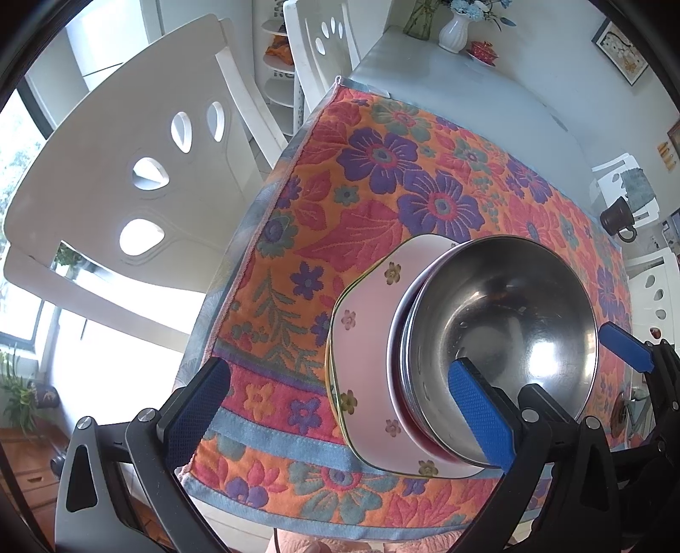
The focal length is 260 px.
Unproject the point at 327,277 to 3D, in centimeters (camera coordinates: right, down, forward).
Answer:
(-0.8, -0.5, 22.5)

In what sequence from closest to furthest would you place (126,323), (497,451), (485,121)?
1. (497,451)
2. (126,323)
3. (485,121)

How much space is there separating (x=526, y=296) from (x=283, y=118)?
1190 mm

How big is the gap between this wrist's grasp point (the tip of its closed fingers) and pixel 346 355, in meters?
0.038

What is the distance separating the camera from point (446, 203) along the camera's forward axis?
0.274 m

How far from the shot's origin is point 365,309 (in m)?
0.181

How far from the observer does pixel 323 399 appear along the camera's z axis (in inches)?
7.53

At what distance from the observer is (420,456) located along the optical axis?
152 millimetres

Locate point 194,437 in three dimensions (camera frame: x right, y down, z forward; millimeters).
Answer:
(-51, 55, 71)

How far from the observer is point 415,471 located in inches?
5.53

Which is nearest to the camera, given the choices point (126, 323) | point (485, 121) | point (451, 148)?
point (126, 323)

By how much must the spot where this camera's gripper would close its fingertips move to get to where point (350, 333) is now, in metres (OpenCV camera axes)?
(0.009, -0.002, 0.041)

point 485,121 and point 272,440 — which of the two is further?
point 485,121

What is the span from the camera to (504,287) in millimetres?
137

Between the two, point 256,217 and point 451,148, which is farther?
point 451,148

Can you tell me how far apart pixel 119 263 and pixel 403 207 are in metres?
0.289

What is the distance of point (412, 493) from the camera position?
0.568 ft

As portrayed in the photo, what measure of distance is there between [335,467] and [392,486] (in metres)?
0.058

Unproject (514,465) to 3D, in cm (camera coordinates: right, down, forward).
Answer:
(4.9, 5.0, 4.7)

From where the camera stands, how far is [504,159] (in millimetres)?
338

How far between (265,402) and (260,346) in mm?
45

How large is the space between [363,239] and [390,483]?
0.225 m

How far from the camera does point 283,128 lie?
39.99 inches

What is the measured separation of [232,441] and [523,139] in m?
0.691

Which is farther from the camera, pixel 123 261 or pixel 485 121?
pixel 485 121

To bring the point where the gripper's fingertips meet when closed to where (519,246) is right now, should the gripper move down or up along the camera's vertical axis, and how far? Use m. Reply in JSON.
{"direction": "up", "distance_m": 0.056}

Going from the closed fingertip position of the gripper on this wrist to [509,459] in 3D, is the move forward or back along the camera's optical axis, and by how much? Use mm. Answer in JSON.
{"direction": "back", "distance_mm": 76}
